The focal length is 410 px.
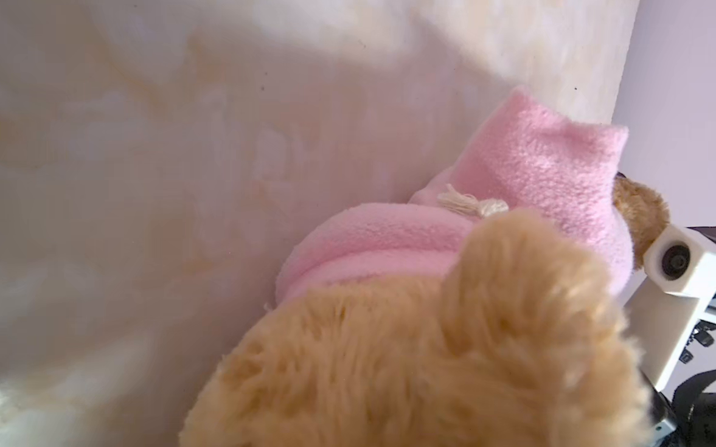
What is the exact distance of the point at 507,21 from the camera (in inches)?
10.13

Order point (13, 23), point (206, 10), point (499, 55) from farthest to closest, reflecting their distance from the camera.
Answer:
point (499, 55) → point (206, 10) → point (13, 23)

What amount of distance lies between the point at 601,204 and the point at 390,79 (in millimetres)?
101

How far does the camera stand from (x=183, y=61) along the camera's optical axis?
0.12 metres

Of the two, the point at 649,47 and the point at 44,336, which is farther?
the point at 649,47

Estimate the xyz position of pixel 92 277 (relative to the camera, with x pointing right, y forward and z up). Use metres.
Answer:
(-0.069, 0.111, -0.013)

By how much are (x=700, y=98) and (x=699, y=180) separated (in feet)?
0.36

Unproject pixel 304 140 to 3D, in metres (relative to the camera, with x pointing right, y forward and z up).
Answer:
(-0.019, 0.153, 0.029)

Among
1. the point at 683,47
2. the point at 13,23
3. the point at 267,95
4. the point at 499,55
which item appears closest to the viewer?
the point at 13,23

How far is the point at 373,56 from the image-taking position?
0.17 meters

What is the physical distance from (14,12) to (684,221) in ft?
2.41

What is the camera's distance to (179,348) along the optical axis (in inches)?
5.26

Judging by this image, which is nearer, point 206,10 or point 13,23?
point 13,23

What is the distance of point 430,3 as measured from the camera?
193 mm

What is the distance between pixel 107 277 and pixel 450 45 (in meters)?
0.18

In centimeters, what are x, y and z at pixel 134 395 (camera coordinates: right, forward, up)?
(-6.7, 12.6, -4.9)

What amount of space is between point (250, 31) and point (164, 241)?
65mm

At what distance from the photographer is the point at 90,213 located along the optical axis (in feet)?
0.35

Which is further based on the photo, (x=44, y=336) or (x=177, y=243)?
(x=177, y=243)

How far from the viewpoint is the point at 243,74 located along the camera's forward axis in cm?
13.0

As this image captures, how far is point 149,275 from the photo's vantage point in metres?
0.12

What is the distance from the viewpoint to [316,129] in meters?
0.16

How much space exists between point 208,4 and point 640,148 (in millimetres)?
683
